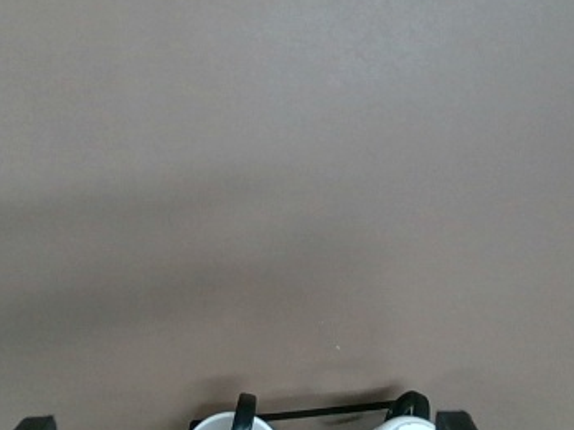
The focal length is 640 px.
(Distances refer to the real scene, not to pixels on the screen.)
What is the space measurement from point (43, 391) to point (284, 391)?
241 mm

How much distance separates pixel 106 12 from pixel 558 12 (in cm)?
41.7

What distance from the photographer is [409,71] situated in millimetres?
591

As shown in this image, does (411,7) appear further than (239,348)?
No

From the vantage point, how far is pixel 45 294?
0.626m

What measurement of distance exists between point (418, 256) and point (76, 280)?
0.333m

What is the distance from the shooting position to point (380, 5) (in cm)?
57.9

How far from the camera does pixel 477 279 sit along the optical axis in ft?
2.064

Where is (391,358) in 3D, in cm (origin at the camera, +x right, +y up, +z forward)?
(10.5, -14.3, 64.3)

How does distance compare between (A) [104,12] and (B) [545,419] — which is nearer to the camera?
(A) [104,12]

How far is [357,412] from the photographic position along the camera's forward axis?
65.0 centimetres

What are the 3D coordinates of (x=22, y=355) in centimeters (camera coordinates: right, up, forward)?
(-26.2, -13.9, 63.6)

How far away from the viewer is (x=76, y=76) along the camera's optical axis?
588mm

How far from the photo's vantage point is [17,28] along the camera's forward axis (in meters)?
0.579

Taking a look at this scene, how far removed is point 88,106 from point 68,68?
0.039 meters

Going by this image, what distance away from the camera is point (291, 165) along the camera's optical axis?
606 millimetres

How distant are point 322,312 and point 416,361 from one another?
0.108m

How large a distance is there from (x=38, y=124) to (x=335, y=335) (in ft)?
1.148

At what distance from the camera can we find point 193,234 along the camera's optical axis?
61.7 cm

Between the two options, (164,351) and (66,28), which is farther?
(164,351)

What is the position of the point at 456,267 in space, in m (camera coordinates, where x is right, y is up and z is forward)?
(0.166, -0.051, 0.627)
